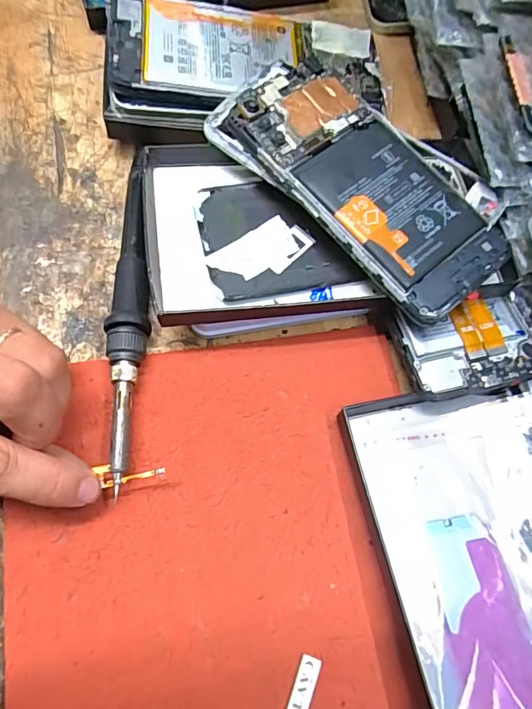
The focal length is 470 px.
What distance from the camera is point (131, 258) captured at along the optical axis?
0.807 feet

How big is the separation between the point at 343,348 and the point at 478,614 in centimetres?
13.7

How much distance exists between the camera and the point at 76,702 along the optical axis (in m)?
0.196

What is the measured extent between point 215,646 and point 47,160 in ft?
0.901

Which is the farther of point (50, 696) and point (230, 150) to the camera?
point (230, 150)

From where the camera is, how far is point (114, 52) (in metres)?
0.262

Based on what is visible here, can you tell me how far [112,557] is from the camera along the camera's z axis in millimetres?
213

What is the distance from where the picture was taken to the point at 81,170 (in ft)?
0.914

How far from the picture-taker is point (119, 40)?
0.265 m

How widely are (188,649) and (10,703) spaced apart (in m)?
0.074

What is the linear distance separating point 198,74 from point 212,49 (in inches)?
0.82

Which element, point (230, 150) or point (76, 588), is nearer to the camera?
point (76, 588)

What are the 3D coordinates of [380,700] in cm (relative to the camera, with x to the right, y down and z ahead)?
(5.0, 15.3, 20.7)

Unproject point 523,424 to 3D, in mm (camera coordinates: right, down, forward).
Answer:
(128, 35, 233)

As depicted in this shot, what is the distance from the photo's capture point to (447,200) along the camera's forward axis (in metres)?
0.240

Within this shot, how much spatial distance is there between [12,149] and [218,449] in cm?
21.4

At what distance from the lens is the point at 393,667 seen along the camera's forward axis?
8.30 inches

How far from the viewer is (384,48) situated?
337 millimetres

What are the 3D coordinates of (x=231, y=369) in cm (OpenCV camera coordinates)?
(-1.8, 0.8, 24.7)

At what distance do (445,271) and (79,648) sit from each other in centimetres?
23.8

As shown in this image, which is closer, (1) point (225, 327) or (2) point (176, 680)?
(2) point (176, 680)
